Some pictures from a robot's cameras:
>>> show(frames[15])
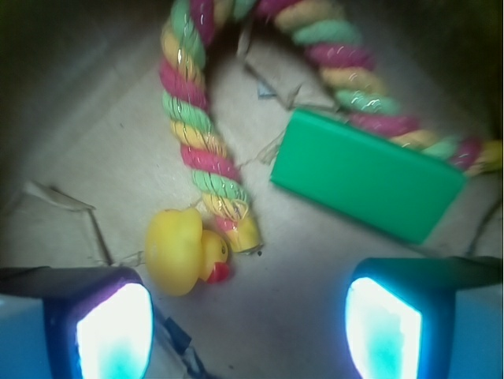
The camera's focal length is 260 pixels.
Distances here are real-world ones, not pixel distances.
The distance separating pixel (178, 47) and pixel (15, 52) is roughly 73 mm.
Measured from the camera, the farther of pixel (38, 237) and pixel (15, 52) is pixel (38, 237).
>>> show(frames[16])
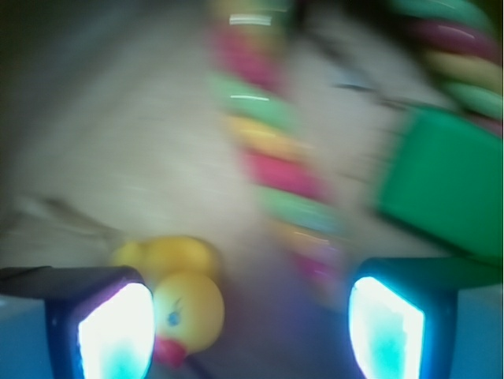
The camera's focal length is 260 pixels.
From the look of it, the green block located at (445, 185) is 60 mm from the camera.
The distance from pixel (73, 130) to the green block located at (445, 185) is 107 mm.
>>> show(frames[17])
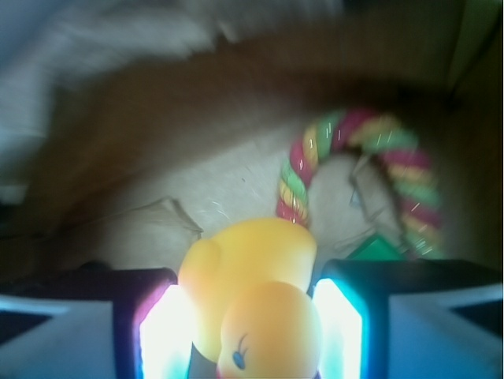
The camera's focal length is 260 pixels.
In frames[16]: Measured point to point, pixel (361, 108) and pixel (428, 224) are 39 mm apart.
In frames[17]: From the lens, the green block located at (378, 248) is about 124 mm away.
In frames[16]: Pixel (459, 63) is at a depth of 64 mm.
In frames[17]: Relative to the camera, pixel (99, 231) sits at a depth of 161 mm.
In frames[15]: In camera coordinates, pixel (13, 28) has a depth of 92 mm.
